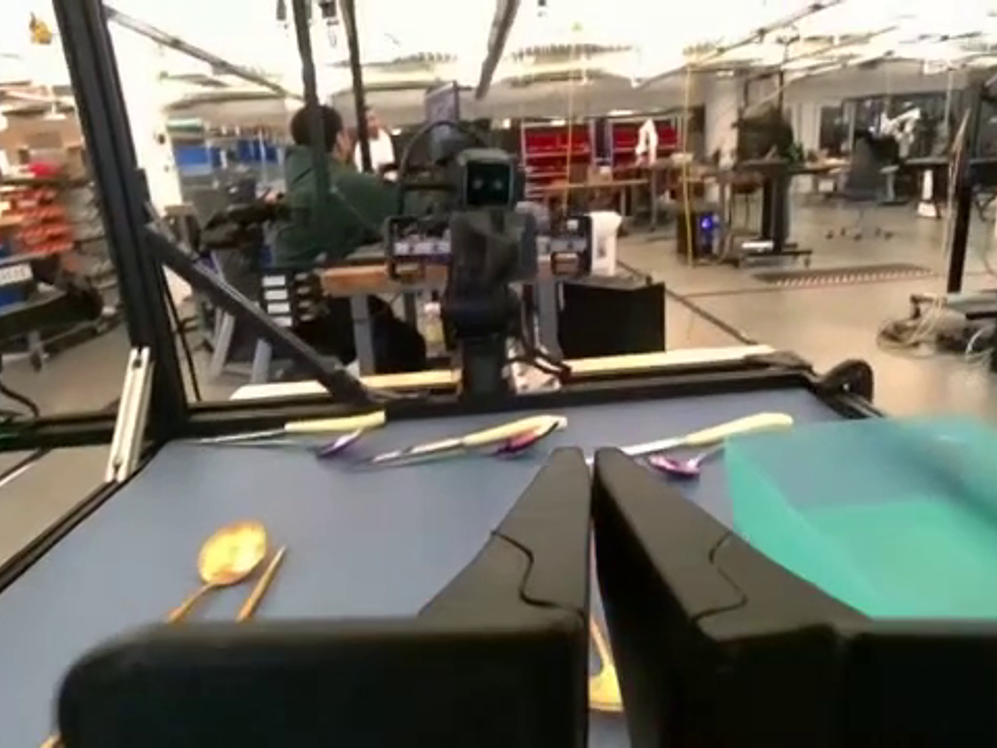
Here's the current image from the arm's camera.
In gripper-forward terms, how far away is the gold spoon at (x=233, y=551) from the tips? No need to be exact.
Close to 12 inches.

